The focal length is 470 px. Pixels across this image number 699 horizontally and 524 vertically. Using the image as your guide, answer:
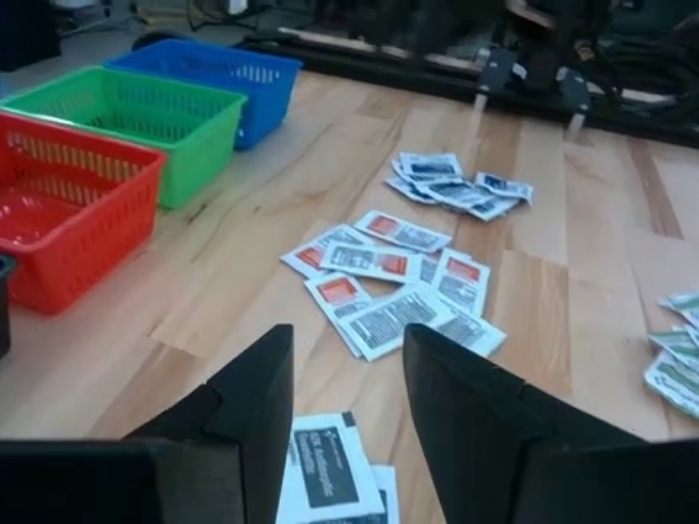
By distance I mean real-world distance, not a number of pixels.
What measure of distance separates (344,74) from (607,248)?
1.286 ft

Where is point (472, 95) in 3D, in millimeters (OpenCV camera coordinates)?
(144, -198, 574)

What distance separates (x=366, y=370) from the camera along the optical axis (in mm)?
243

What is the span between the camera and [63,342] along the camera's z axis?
0.756 ft

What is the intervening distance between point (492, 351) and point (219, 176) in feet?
0.812

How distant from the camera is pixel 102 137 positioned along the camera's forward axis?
289mm

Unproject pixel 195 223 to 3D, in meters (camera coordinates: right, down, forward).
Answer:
(-0.109, -0.027, 0.326)

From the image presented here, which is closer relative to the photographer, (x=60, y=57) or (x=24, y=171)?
(x=24, y=171)

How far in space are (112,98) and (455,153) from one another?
31.9 cm

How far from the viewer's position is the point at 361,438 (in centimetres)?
21.2

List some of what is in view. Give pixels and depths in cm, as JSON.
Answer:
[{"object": "dark-print packets", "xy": [335, 469], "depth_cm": 19.6}]

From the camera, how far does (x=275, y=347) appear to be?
9.1cm

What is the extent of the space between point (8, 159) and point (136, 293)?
0.524ft

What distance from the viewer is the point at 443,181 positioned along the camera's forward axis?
40.8 cm

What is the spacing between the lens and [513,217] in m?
0.380

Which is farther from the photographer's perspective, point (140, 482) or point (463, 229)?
point (463, 229)

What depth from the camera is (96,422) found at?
199 millimetres

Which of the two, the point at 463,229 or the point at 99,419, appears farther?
the point at 463,229
